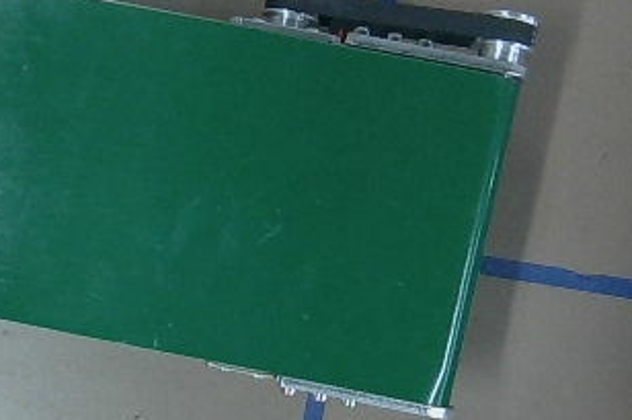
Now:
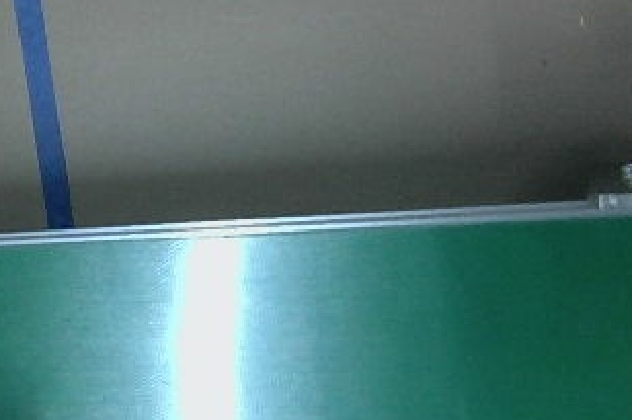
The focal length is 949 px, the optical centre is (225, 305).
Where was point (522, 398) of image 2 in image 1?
[178, 113]
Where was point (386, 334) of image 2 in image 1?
[117, 66]
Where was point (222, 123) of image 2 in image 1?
out of view
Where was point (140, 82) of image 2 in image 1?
out of view
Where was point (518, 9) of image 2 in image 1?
out of view
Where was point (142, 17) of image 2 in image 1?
out of view
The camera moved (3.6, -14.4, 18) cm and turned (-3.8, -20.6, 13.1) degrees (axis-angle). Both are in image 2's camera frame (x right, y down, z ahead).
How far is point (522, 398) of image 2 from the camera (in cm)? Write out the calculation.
Same point in image 1: (178, 113)
Lens distortion: small
Without the rotation = (178, 113) rotated by (3.8, 20.6, -13.1) degrees = (474, 13)
Parallax in y = 13 - 398 = -385 px
Pixels from centre = 13 - 305 = -292 px
Depth = (focal length * move down - pixels from centre * move ahead) / parallax = (949 * (-14.4) - (-292) * 18) / (-385) = (-13665.6 - (-5256)) / (-385) = -8409.6 / (-385) = 21.8 cm
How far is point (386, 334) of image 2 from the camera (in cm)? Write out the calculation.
Same point in image 1: (117, 66)
Lens distortion: small
Without the rotation = (117, 66) rotated by (3.8, 20.6, -13.1) degrees = (400, -14)
Parallax in y = -14 - 334 = -348 px
Pixels from centre = -14 - 305 = -319 px
Depth = (focal length * move down - pixels from centre * move ahead) / parallax = (949 * (-14.4) - (-319) * 18) / (-348) = (-13665.6 - (-5742)) / (-348) = -7923.6 / (-348) = 22.8 cm
